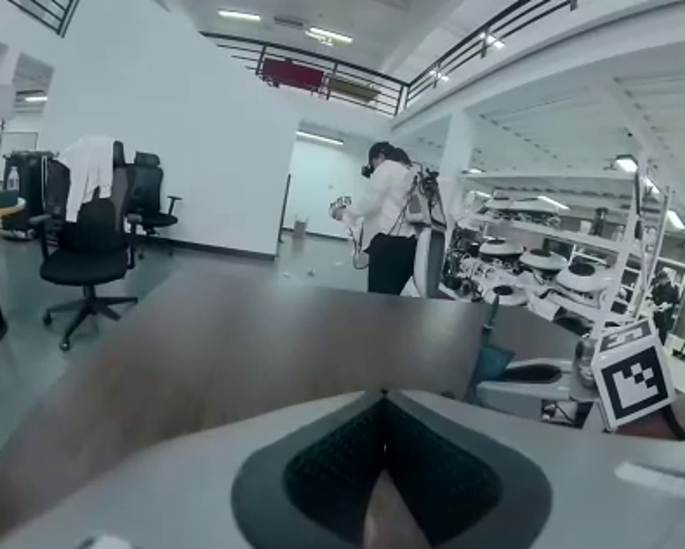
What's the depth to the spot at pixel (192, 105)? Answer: It's about 2.74 m away.
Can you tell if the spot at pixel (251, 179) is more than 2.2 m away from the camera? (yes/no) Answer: yes
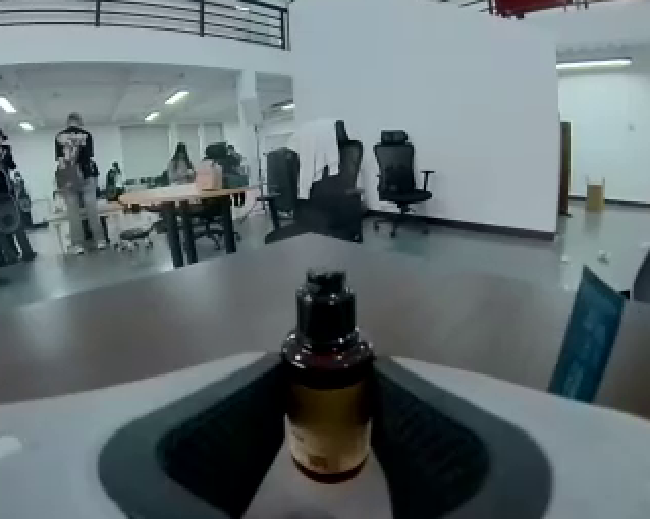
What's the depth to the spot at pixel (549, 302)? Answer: It's about 0.29 m away.
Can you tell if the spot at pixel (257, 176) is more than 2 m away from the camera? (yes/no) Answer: yes
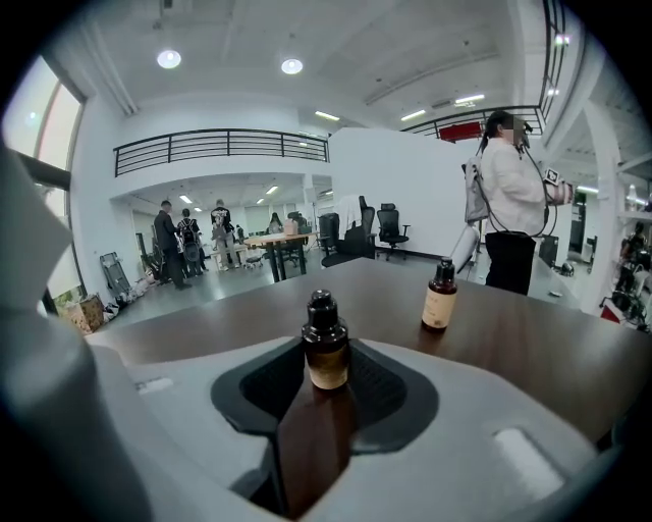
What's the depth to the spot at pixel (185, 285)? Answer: It's about 2.47 m away.
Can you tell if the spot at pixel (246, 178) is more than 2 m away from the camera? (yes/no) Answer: yes
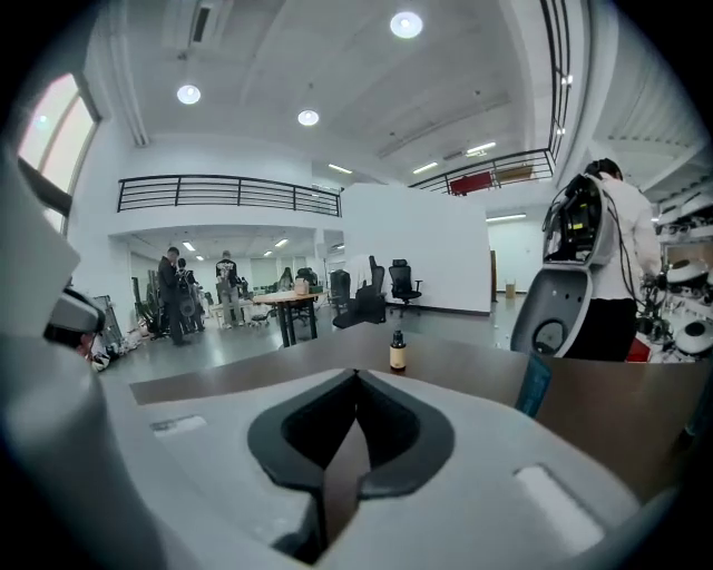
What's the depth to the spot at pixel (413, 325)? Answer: It's about 2.65 m away.
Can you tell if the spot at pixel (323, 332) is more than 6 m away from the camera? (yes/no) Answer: no
